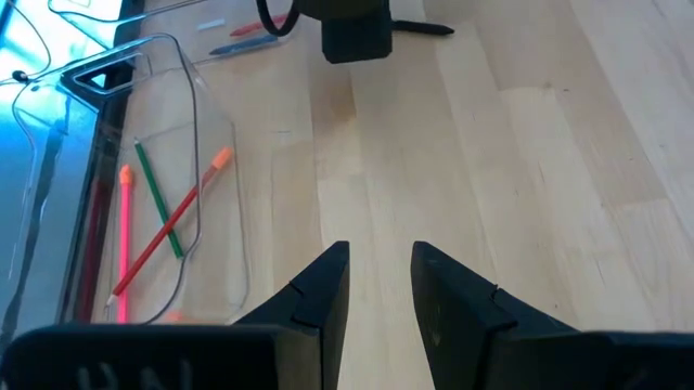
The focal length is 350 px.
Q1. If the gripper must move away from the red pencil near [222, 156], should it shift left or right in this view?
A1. right

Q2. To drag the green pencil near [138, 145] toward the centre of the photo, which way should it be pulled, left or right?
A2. right

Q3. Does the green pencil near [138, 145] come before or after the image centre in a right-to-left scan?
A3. after

